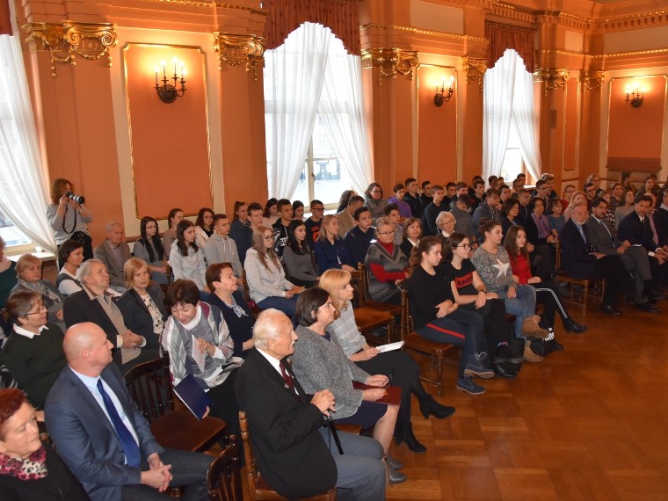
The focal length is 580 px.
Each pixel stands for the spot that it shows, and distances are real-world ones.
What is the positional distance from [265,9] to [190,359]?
5.20 m

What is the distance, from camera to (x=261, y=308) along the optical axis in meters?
5.43

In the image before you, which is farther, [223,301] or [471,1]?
[471,1]

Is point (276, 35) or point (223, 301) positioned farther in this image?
point (276, 35)

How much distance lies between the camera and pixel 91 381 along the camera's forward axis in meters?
2.60

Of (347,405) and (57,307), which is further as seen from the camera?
(57,307)

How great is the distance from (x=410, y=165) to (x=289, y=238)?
12.5 feet

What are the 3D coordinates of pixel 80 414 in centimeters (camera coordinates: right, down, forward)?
(-110, 71, 249)

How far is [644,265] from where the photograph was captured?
6984 millimetres

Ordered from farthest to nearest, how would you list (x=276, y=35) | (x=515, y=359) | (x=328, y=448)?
(x=276, y=35) > (x=515, y=359) > (x=328, y=448)

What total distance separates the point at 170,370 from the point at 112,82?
3.85 meters

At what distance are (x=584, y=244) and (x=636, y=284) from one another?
867 mm

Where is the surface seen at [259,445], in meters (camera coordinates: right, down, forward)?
(-0.34, 0.89, 2.62)

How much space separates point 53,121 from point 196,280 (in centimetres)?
211

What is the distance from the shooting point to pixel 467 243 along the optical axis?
16.6 ft

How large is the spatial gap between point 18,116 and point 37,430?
178 inches

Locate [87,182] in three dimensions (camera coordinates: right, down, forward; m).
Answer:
(-2.55, -0.70, 5.93)

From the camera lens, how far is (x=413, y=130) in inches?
370

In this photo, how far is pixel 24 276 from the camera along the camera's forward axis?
4.38m

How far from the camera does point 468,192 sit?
8.80 meters

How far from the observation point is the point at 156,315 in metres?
4.33

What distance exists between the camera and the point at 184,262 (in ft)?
18.5

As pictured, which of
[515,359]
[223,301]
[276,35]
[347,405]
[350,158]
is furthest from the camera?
[350,158]
